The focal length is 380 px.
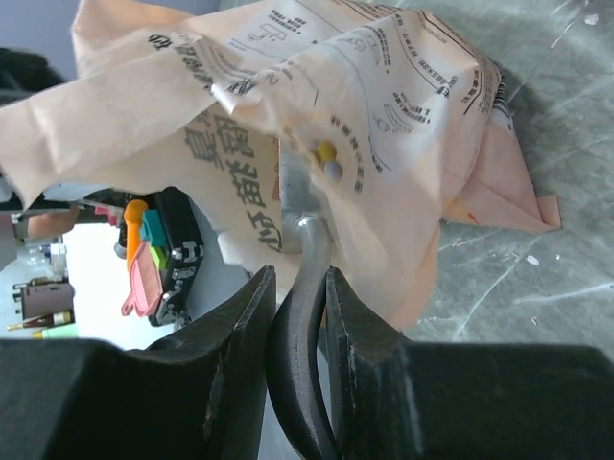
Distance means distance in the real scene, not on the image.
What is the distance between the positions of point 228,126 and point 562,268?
0.214 m

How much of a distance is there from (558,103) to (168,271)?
0.660 metres

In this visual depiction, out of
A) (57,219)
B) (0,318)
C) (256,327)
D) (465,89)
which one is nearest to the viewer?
(256,327)

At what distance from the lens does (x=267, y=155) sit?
7.70 inches

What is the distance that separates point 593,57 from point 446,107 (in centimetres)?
9.9

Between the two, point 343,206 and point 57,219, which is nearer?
point 343,206

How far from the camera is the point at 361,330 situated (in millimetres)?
84

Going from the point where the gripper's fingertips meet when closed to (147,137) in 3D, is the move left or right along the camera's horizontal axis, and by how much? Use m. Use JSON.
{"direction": "left", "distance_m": 0.057}

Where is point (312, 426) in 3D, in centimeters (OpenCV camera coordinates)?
(0.0, 5.0, 9.4)

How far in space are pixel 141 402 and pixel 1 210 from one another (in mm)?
624

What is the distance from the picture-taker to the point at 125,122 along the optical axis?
139mm

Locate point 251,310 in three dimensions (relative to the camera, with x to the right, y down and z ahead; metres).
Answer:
(-0.016, 0.021, 0.097)

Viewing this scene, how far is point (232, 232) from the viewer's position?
0.588ft

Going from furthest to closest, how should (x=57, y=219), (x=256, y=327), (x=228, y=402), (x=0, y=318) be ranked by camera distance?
(x=0, y=318) > (x=57, y=219) > (x=256, y=327) > (x=228, y=402)

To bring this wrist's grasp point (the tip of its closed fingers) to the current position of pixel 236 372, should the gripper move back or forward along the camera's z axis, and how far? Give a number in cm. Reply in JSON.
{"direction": "back", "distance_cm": 7.3}

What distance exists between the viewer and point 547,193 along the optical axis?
23.3cm

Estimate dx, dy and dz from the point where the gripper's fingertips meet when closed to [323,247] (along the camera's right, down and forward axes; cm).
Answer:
(0.9, -1.1, -0.1)

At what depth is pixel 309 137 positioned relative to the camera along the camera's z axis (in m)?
0.157

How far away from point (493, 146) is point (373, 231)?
0.109 meters

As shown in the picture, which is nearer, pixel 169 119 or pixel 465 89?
pixel 169 119

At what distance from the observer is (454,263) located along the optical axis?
29.1 centimetres

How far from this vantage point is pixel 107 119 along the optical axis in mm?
138

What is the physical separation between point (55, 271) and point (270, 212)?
2901mm

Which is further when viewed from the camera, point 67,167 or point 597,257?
point 597,257

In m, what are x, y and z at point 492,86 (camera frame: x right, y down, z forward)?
(0.101, -0.080, 0.212)

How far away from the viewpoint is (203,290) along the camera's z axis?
734mm

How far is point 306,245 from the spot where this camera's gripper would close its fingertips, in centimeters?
1.2
